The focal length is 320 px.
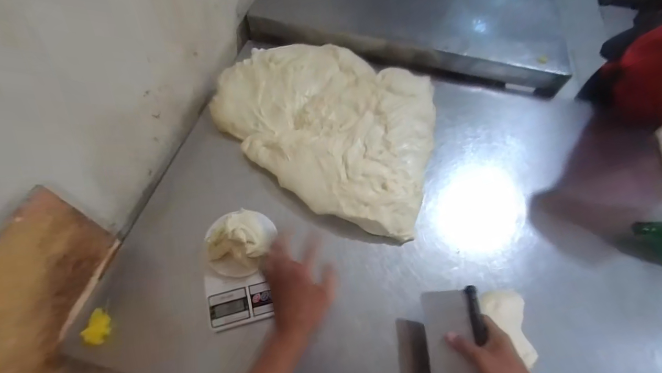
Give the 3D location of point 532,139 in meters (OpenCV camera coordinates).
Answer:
(0.533, -0.124, 0.854)

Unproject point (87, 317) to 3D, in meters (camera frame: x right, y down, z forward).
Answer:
(-0.437, 0.236, 0.580)

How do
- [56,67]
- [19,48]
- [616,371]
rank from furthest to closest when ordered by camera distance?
[616,371] → [56,67] → [19,48]

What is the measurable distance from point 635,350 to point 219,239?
2.584 feet

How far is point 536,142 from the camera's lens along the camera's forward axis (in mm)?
850

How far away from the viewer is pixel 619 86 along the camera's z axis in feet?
2.889

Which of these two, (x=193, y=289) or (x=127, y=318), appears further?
(x=193, y=289)

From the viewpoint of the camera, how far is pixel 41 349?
51.9cm

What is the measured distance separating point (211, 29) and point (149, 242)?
0.566 m

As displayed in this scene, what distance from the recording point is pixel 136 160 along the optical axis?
0.687 meters

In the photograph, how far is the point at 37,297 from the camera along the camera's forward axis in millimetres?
492

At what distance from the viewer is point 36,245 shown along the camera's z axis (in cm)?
47.5

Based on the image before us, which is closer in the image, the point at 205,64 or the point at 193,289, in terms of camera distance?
the point at 193,289

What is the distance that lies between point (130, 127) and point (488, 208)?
0.787 metres

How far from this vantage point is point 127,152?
0.657 m

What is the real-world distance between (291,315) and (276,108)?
1.632 ft

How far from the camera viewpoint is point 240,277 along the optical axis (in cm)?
59.9

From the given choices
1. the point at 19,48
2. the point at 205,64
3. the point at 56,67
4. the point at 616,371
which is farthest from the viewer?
the point at 205,64

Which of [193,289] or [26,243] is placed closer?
[26,243]

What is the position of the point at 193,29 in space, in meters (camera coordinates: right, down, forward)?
(-0.333, -0.380, 0.782)

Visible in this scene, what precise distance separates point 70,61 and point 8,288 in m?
0.343

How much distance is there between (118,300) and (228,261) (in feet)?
0.727

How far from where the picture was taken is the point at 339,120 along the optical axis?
75.3 cm
